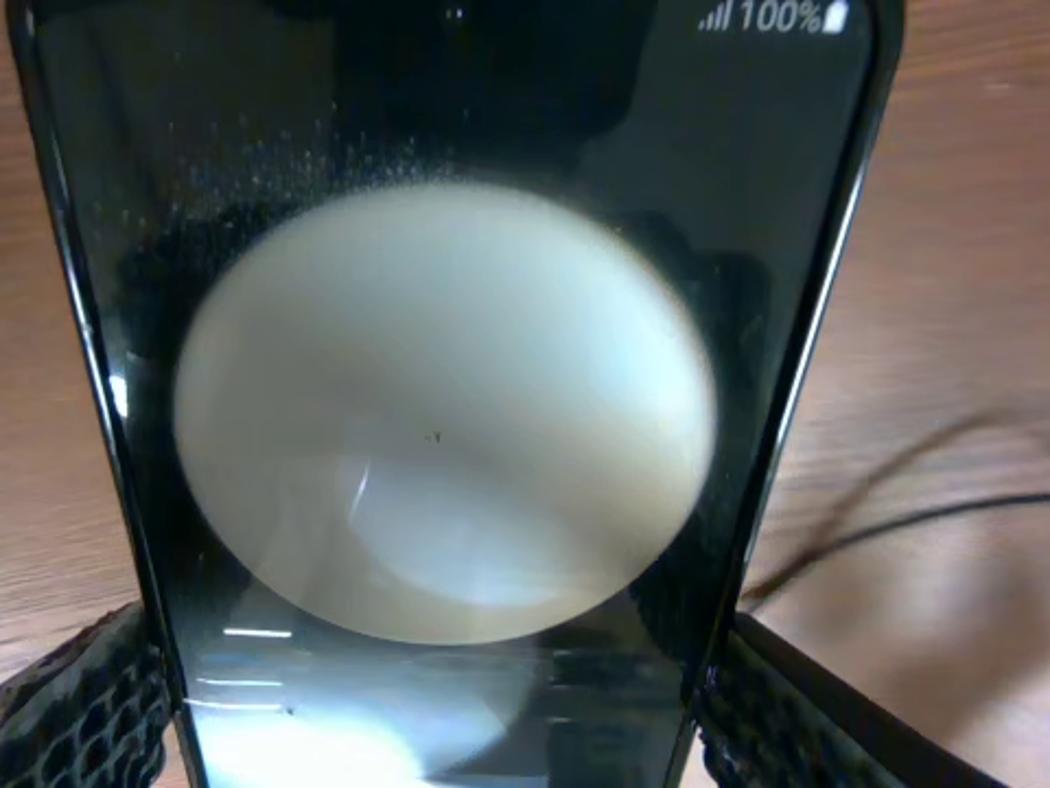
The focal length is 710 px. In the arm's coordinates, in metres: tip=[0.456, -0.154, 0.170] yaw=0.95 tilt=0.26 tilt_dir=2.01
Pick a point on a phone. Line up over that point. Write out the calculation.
Phone: pixel (451, 222)
Going straight down, the gripper lands at: (442, 646)
Error right in the image ~ -0.002 m
Error up in the image ~ 0.055 m
Image right, in the arm's axes = (cos(yaw), sin(yaw)) = (cos(0.95), sin(0.95)) = (0.582, 0.813)
Image up, in the arm's axes = (-sin(yaw), cos(yaw)) = (-0.813, 0.582)
Move = error right * image right + error up * image up = -0.002 * (0.582, 0.813) + 0.055 * (-0.813, 0.582) = (-0.046, 0.030) m
Target = tip + move = (0.456, -0.154) + (-0.046, 0.030) = (0.410, -0.124) m
Distance to move = sqrt((-0.046)**2 + 0.030**2) = 0.055 m
Lined up already (within 0.02 m)? 0.055 >= 0.02, so no
